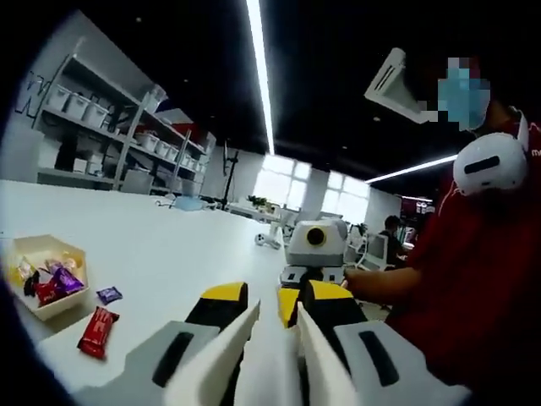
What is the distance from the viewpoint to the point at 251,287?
38.9 cm

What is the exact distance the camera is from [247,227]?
125.8 cm

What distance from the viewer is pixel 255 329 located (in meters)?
0.235

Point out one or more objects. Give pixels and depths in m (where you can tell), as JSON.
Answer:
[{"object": "purple candy", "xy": [109, 294]}, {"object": "red candy bar", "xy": [98, 331]}, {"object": "container", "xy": [52, 306]}, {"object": "white table", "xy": [169, 245], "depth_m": 0.463}]

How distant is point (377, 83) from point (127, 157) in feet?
12.273

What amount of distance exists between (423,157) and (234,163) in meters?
3.930

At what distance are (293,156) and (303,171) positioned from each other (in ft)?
1.925

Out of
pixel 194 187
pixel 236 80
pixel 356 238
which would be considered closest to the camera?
pixel 236 80

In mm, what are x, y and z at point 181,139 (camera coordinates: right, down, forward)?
(-1809, -1258, 2969)

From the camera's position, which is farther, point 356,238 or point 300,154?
point 300,154

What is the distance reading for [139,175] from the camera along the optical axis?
6.341 feet

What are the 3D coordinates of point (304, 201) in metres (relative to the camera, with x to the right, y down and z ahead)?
(0.976, -0.074, 5.734)

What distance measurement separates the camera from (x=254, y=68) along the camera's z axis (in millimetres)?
2053

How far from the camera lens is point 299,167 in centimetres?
578.4

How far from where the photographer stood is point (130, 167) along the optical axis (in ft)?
7.466

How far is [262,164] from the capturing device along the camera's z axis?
5.744 meters

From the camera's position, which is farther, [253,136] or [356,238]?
[253,136]

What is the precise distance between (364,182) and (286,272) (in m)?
6.169
